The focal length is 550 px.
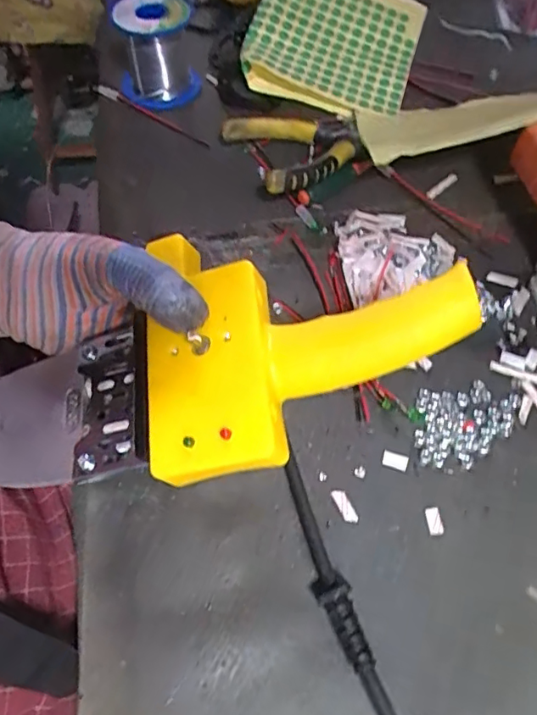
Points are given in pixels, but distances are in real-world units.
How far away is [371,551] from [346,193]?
25.7 cm

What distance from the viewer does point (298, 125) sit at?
0.43m

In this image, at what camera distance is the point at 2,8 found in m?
1.09

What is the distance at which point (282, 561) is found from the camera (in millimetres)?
284

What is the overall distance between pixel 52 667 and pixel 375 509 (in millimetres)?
208

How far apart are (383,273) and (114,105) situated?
11.11 inches

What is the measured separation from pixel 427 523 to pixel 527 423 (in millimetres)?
91

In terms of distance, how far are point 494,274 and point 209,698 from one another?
30.7cm

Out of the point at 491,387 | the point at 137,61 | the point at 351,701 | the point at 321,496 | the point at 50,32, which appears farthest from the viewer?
the point at 50,32

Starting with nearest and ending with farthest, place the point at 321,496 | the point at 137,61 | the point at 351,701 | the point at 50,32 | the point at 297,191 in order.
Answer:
1. the point at 351,701
2. the point at 321,496
3. the point at 297,191
4. the point at 137,61
5. the point at 50,32

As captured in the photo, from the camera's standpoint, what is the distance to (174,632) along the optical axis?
0.27 meters

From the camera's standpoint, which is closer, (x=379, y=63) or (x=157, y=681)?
(x=157, y=681)

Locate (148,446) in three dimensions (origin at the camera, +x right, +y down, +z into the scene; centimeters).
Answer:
(-5.4, 4.0, 24.9)

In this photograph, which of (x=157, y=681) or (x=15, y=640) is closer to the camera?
(x=157, y=681)

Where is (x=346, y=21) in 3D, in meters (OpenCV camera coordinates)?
(0.071, -0.305, 0.494)

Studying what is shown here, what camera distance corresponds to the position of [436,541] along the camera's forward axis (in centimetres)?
29.4

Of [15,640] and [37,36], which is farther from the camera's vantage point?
[37,36]

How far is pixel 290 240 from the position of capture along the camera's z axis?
38.5cm

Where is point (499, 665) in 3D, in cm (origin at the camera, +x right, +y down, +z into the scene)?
(11.1, 14.8, 26.7)

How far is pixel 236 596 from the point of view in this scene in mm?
275

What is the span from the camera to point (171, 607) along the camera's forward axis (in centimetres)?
27.3

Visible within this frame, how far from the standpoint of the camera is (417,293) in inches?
9.76

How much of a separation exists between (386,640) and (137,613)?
4.81 inches
